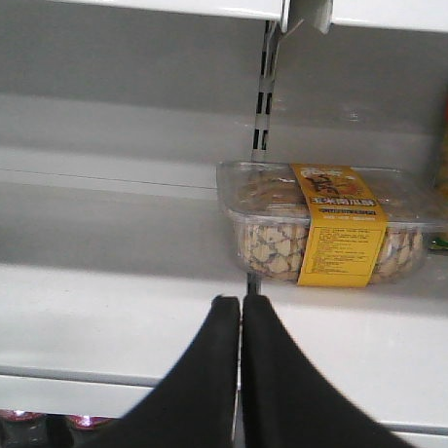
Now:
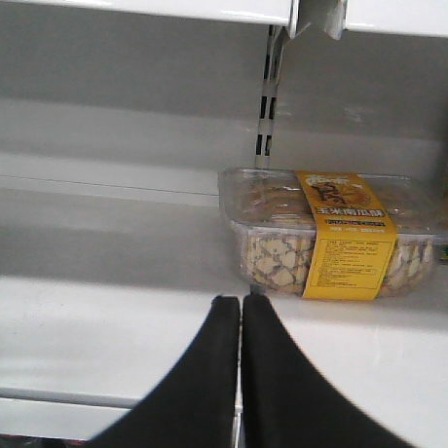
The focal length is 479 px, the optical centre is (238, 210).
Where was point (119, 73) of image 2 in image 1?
[120, 69]
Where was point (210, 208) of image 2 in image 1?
[209, 201]
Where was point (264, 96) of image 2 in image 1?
[260, 92]
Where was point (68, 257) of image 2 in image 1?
[71, 247]
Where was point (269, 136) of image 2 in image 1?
[265, 131]
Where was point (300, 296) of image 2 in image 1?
[295, 283]
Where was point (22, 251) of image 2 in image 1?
[27, 241]
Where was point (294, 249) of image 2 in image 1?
[289, 237]
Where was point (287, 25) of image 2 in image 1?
[280, 21]
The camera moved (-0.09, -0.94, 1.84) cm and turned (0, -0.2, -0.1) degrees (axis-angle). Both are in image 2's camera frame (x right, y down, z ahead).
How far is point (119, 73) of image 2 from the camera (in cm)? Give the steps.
Match in image 1: (120, 69)
Lens distortion: small
Corrected for the turn = (120, 69) rotated by (0, 0.2, 0.1) degrees = (122, 69)
Parallax in y = 69 - 73 = -4 px, too small to triangulate
Estimated depth ≈ 59.0 cm
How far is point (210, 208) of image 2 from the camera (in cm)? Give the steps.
Match in image 1: (209, 201)
Lens distortion: small
Corrected for the turn = (209, 201) rotated by (0, 0.2, 0.1) degrees = (211, 201)
Parallax in y = 201 - 208 = -7 px, too small to triangulate
Estimated depth ≈ 64.5 cm
